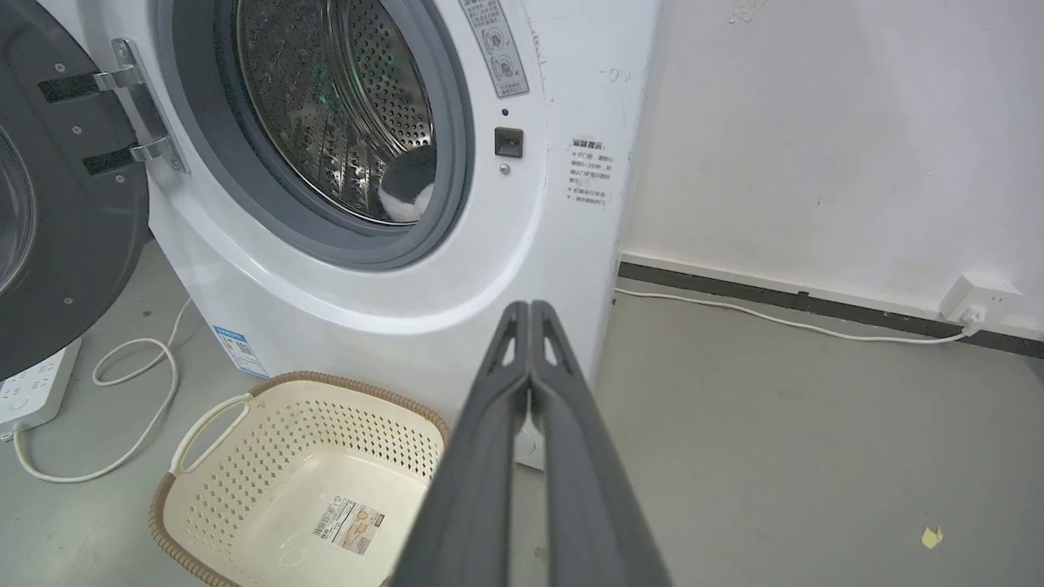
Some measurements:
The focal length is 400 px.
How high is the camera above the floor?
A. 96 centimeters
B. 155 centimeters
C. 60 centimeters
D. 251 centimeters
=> C. 60 centimeters
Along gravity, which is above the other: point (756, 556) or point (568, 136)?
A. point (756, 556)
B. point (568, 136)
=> B. point (568, 136)
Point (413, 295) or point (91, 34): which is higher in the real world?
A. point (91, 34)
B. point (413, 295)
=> A. point (91, 34)
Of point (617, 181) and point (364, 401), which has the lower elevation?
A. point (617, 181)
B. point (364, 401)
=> B. point (364, 401)
